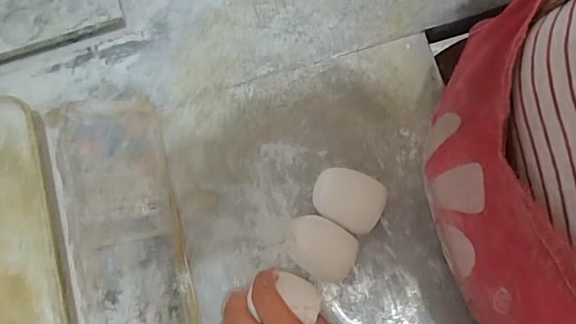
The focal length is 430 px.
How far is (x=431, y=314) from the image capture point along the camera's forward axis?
1.342 ft

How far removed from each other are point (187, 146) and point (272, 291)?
0.179 meters

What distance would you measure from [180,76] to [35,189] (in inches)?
7.37

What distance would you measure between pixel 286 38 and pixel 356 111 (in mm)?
112

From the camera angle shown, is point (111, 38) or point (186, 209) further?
point (111, 38)

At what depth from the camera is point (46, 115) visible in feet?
1.286

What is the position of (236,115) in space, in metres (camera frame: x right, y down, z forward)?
(-0.054, -0.050, 0.456)

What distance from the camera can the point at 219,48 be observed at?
0.473 metres

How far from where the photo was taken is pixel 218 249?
42.9 centimetres

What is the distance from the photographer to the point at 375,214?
393 millimetres

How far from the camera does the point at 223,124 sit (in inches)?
17.88

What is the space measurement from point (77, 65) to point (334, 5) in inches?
11.47

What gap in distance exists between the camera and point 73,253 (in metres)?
0.363

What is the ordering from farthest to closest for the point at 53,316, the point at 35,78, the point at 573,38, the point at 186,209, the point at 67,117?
the point at 35,78 → the point at 186,209 → the point at 67,117 → the point at 53,316 → the point at 573,38

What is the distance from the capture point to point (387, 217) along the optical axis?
0.421 m

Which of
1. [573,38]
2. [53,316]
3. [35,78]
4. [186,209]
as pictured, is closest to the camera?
[573,38]

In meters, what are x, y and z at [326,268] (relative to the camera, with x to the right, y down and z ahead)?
(0.035, 0.096, 0.387)

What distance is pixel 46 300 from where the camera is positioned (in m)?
0.333

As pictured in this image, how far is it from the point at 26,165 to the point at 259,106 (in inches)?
8.54

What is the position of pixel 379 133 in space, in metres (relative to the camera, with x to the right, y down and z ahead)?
(0.094, -0.029, 0.441)

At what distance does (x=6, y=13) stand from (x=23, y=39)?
0.117 feet

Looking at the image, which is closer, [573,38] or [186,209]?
[573,38]
